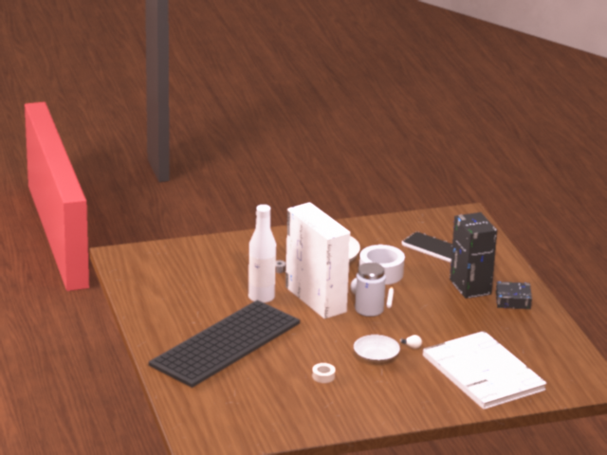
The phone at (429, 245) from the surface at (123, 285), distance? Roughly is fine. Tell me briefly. Around 76 cm.
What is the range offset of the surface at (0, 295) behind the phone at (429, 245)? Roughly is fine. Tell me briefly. Around 107 cm, I think.
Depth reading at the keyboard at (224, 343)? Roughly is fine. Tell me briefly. Estimated at 417 cm.
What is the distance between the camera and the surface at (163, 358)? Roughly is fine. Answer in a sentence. Its depth is about 411 cm.
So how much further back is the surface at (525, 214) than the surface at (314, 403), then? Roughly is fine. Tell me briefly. Approximately 222 cm.
